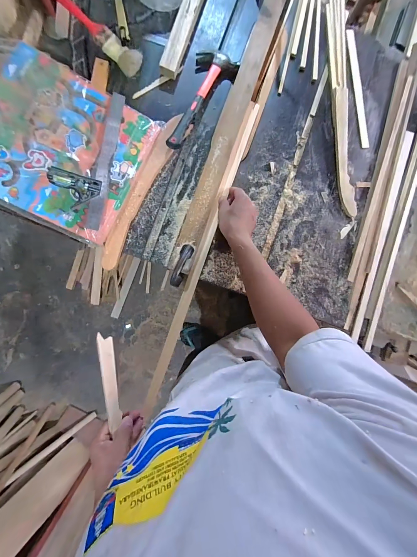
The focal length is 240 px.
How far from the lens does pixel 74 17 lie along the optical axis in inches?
21.58

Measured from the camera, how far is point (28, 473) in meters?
1.188

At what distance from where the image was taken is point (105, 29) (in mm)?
533

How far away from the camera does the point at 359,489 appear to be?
164mm

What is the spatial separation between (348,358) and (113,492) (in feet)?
1.042

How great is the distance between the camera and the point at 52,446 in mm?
1283

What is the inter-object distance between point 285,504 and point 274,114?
72.4 centimetres

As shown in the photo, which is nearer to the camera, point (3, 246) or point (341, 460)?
point (341, 460)

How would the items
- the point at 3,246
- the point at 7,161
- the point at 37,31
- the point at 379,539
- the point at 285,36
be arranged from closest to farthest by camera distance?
the point at 379,539 < the point at 7,161 < the point at 37,31 < the point at 285,36 < the point at 3,246

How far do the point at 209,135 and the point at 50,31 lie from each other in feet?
1.331

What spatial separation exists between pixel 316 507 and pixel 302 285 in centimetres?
48.1

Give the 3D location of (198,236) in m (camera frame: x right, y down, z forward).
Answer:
(-0.018, -0.092, 0.539)

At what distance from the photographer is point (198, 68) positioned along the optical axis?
58.2cm

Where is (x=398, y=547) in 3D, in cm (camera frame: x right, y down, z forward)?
(11.2, 15.8, 13.7)

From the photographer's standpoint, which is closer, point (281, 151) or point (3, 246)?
point (281, 151)

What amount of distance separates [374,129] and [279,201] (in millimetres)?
337

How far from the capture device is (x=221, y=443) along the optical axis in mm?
240

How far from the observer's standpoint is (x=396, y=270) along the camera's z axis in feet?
2.001

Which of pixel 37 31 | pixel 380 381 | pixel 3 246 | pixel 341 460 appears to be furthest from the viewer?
pixel 3 246

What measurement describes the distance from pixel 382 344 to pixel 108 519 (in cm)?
68.7

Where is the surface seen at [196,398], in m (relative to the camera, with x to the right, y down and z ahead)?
(-0.016, 0.182, 0.370)

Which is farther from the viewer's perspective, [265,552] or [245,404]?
[245,404]

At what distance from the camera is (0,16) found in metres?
0.495
